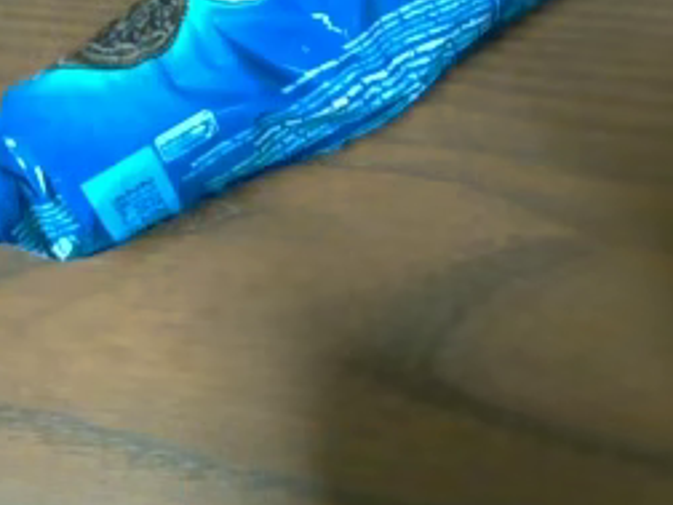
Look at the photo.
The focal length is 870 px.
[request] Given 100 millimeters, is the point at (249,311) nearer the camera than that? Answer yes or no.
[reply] No
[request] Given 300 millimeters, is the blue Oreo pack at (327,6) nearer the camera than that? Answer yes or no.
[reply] Yes
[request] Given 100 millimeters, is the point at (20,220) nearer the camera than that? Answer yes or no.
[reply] No
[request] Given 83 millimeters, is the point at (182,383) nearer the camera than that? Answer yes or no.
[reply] No
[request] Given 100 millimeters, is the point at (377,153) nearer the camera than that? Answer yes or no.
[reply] No
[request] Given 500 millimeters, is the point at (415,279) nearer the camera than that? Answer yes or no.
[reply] Yes
